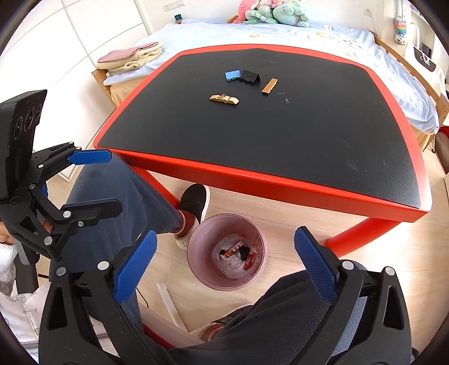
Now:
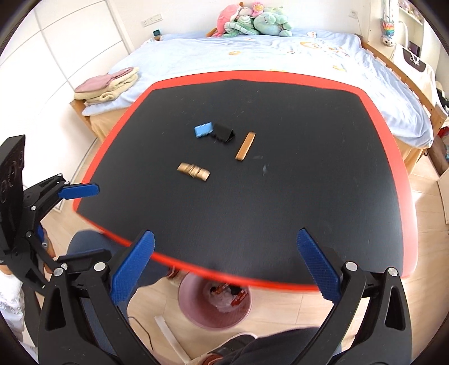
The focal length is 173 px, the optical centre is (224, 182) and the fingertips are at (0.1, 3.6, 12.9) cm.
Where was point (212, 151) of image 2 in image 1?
[240, 88]
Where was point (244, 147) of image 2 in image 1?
[268, 86]
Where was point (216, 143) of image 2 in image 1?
[243, 84]
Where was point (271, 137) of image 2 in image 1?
[291, 83]
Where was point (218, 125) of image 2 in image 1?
[246, 71]
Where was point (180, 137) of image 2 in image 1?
[210, 82]
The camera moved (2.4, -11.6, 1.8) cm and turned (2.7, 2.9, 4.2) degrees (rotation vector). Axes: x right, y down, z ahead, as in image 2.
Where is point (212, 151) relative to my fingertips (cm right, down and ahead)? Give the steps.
Match in image 1: (240, 88)
Lens distortion: too large to triangulate
Depth ≈ 29.3 cm
Right of the camera = (x − centre x) × depth ÷ focal length = (212 − 224) × 29.3 ÷ 173 = -2.0 cm
Down from the camera = (y − centre y) × depth ÷ focal length = (151 − 182) × 29.3 ÷ 173 = -5.3 cm
Offset = (right, down, depth) − fingertips = (-2.0, -5.3, 29.3) − (0.1, 3.6, 12.9) = (-2.1, -8.9, 16.4) cm
Between the fingers? no
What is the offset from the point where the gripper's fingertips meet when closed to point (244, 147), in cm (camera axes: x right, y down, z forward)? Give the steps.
Match in image 1: (268, 86)
Lens distortion: too large to triangulate
Depth ≈ 28.0 cm
Right of the camera = (x − centre x) × depth ÷ focal length = (244 − 224) × 28.0 ÷ 173 = 3.2 cm
Down from the camera = (y − centre y) × depth ÷ focal length = (147 − 182) × 28.0 ÷ 173 = -5.7 cm
Offset = (right, down, depth) − fingertips = (3.2, -5.7, 28.0) − (0.1, 3.6, 12.9) = (3.1, -9.3, 15.1) cm
Between the fingers? no
